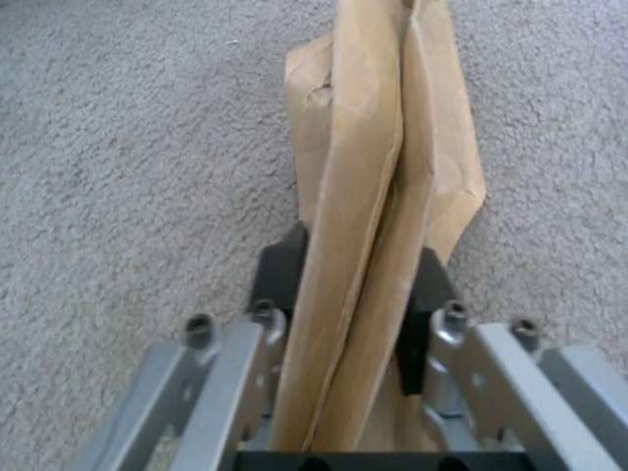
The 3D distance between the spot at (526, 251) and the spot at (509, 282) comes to 0.6 inches.
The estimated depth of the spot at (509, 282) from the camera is 5.3 inches.
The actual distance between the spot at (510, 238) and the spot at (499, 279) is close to 0.6 inches.
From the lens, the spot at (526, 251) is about 5.5 inches away.
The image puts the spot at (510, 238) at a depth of 5.6 inches.
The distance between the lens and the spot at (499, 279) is 5.4 inches.
